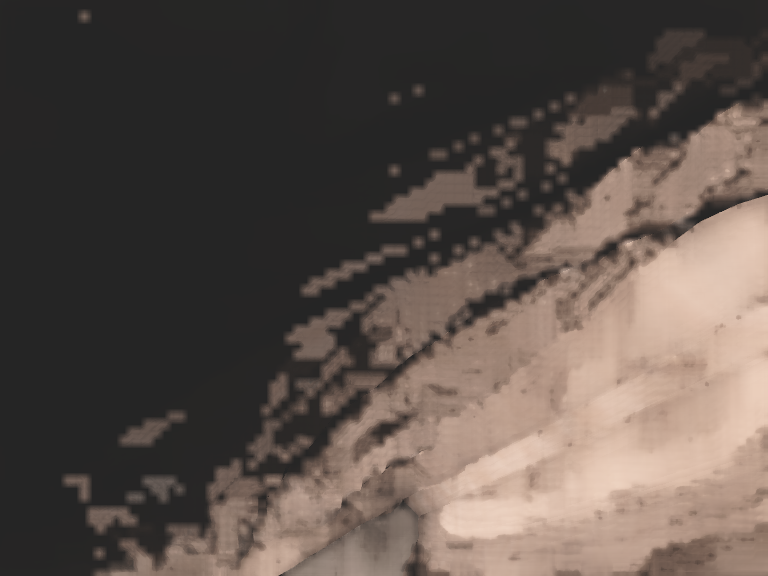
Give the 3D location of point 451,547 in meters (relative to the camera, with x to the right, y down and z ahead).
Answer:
(0.037, 0.144, 0.264)

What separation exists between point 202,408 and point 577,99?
0.12m

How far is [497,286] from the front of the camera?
12.9 centimetres

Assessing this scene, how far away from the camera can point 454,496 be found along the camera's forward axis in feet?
0.89

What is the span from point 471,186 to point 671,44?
1.43 inches

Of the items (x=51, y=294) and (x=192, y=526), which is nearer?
(x=51, y=294)

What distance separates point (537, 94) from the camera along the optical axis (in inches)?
2.86

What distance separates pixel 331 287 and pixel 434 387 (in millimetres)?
110

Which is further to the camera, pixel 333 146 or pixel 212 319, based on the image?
pixel 212 319

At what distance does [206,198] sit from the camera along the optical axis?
0.06 m

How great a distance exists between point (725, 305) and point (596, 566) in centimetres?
9.6

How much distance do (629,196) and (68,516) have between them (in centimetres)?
19.5

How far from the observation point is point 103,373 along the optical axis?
0.09 meters

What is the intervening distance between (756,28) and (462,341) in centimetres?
12.0

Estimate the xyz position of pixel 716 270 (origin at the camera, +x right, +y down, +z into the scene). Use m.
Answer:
(0.093, -0.005, 0.133)

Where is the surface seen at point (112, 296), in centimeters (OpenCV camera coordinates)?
(-4.4, 0.1, 7.7)

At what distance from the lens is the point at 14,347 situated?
0.251 ft

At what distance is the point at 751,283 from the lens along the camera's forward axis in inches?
5.10

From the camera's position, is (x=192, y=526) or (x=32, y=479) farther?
(x=192, y=526)

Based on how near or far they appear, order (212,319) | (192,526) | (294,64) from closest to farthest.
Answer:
(294,64) < (212,319) < (192,526)

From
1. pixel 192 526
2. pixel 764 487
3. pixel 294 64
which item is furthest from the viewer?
pixel 192 526

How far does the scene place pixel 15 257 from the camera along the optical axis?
0.05 meters

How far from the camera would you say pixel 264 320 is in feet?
0.34
